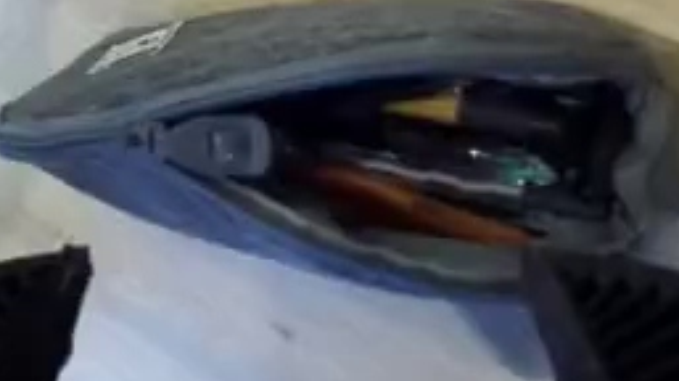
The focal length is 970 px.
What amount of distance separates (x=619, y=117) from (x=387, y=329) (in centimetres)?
12.4

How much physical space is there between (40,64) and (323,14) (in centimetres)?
19.1

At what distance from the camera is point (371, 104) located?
319 millimetres

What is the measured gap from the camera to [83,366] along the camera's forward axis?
0.442 metres

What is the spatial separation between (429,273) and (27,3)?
267 millimetres

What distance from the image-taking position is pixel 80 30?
0.425 meters

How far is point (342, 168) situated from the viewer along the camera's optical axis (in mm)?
317

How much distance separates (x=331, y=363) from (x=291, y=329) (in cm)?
2.1

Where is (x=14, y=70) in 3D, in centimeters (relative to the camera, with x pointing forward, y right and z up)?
(44.6, -15.2, 5.6)

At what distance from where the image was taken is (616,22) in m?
0.318

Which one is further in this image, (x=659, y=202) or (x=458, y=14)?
(x=659, y=202)

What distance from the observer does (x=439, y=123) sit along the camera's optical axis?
1.038 feet

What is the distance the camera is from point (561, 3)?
0.325 meters

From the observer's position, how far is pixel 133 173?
12.11 inches

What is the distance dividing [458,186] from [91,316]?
20.3cm

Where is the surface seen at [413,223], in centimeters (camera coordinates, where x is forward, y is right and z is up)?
(31.4, 2.4, -1.1)

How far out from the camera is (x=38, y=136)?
317 millimetres

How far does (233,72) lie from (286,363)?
152 mm

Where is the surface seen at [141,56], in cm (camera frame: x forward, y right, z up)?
(33.6, -7.0, 4.7)
